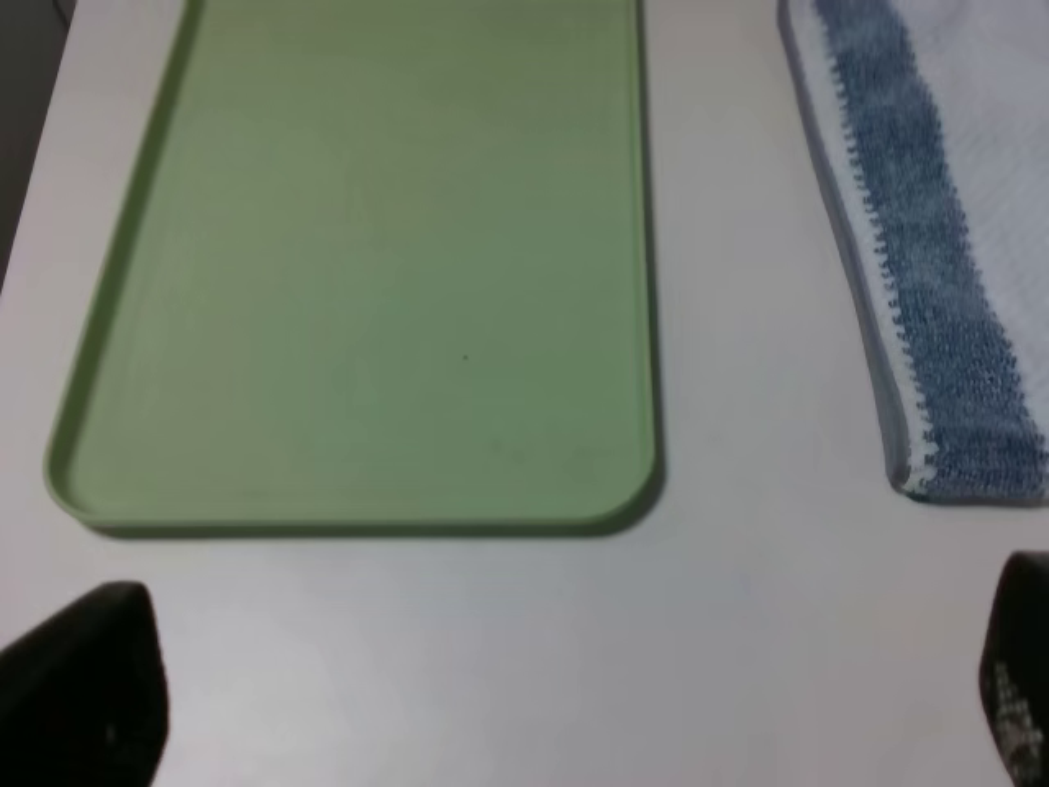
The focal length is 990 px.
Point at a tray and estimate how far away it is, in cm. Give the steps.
Pixel: (359, 263)
Edge pixels: (107, 268), (648, 268)
Size in the image = 648 - 107 = 541 px
Physical size ~ 25.8 cm
Depth = focal length * physical size / size in the image = 990 * 25.8 / 541 = 47.2 cm
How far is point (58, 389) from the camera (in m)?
0.452
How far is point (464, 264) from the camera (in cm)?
47.5
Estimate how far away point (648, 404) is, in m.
0.427
